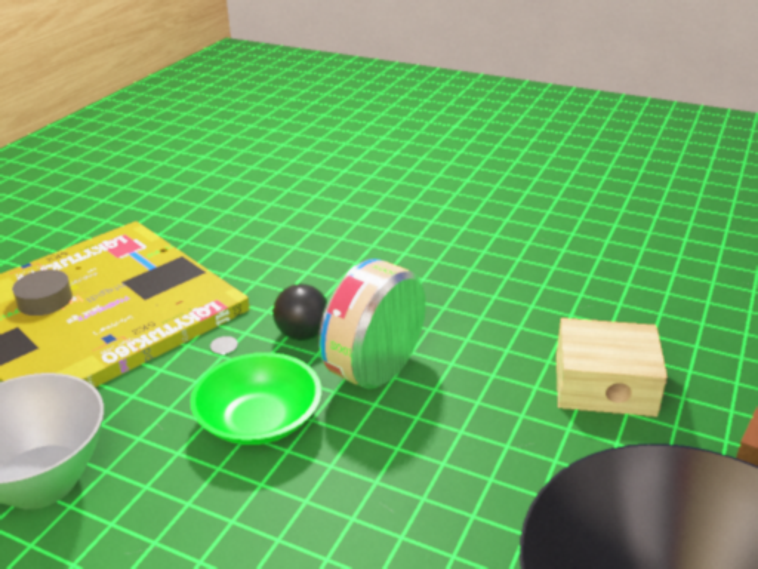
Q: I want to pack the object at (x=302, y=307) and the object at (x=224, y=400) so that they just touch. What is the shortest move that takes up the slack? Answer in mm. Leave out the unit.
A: 32
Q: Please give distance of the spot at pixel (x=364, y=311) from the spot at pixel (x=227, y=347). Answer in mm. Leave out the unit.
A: 140
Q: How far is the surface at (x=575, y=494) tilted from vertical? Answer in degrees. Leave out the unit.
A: 35
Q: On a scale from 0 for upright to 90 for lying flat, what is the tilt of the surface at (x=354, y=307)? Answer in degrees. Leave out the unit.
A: 49
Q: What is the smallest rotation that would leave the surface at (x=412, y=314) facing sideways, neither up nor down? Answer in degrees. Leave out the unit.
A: 0
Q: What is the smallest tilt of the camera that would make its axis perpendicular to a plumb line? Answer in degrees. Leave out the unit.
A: 34
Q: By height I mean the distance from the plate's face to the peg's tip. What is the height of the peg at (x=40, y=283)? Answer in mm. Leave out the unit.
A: 16
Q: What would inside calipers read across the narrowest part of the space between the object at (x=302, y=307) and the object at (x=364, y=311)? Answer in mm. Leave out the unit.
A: 32
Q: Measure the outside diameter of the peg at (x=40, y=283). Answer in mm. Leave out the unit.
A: 42
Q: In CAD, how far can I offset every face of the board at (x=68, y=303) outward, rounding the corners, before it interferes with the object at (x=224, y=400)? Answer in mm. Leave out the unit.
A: 67
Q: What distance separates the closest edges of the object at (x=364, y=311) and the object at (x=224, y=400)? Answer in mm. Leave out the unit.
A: 8
